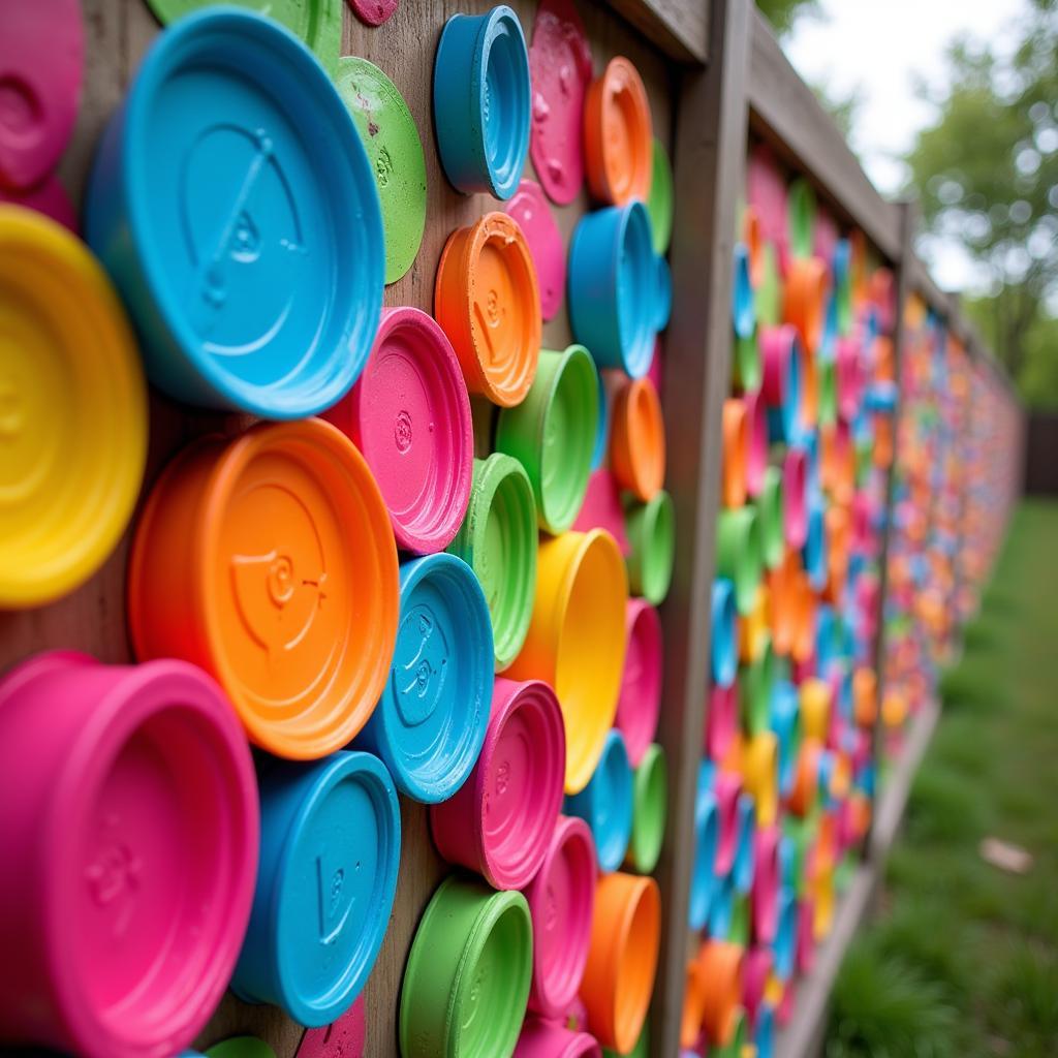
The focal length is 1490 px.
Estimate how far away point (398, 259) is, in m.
0.453
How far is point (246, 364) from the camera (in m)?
0.384
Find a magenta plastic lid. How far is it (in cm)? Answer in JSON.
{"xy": [413, 429], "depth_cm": 46.2}
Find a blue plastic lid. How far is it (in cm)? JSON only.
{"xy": [241, 220], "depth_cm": 38.1}
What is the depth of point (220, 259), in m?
0.373
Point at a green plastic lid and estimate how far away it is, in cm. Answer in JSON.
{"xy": [390, 157], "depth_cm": 44.8}
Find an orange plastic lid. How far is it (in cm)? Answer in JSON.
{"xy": [271, 581], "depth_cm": 39.9}
